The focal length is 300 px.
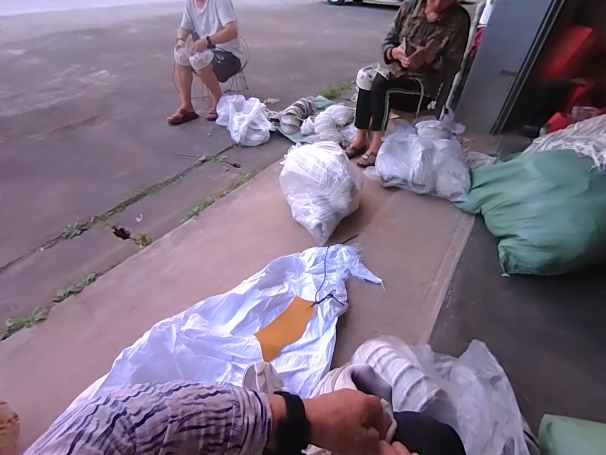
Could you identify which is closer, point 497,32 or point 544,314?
point 544,314

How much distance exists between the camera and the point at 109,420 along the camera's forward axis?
245 millimetres

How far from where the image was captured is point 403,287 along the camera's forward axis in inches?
46.73

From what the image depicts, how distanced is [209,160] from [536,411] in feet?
7.02

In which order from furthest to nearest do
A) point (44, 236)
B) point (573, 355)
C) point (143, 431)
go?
point (44, 236) → point (573, 355) → point (143, 431)

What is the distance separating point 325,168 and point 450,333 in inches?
32.85

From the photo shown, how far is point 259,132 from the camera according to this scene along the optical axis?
238.3 centimetres

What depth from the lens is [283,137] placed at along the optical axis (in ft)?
8.46

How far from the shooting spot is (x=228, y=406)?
11.69 inches

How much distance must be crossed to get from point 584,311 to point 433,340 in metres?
0.68

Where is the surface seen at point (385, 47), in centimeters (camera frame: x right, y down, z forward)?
(52.3, -114.6, 189.0)

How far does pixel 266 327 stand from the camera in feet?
3.36

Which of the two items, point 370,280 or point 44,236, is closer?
point 370,280

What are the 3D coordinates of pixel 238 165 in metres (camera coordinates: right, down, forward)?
(-0.457, -0.443, 2.112)

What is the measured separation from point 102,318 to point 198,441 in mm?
1078

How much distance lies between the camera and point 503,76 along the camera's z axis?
216.5cm

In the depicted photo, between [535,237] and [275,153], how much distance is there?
180.9 centimetres

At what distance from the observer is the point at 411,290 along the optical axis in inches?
46.33

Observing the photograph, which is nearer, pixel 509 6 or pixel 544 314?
pixel 544 314

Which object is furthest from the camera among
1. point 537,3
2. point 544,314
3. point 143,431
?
point 537,3

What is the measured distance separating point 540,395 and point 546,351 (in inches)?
10.14

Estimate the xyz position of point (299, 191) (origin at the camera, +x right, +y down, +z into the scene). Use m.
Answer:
(-0.016, -0.182, 1.497)

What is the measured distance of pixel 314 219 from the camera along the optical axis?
1.37m
